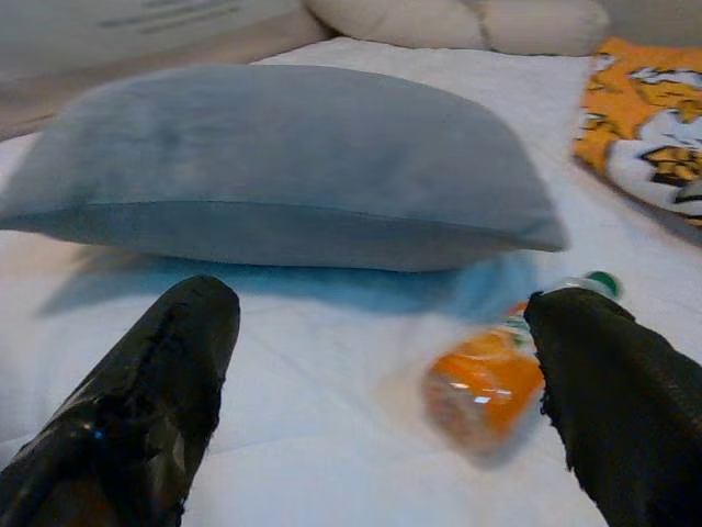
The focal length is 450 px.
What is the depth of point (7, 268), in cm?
41.5
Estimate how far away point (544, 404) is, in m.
0.095
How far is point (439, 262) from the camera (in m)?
0.328
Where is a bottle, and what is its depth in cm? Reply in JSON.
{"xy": [480, 387], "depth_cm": 24.5}
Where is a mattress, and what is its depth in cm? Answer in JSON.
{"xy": [325, 439], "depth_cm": 27.5}
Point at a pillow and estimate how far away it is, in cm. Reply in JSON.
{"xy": [274, 165], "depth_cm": 29.8}
